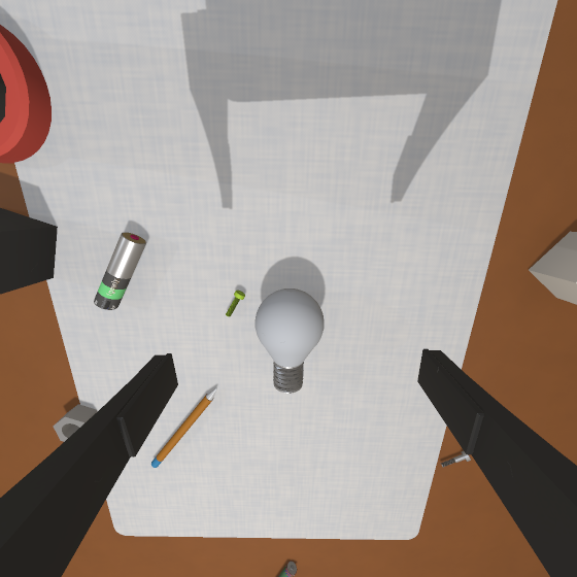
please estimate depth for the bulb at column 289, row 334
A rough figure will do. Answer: 7 inches
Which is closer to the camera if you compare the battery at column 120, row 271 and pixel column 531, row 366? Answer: the battery at column 120, row 271
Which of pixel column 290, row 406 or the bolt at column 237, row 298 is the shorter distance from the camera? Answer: the bolt at column 237, row 298
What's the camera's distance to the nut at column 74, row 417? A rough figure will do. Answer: 10 inches
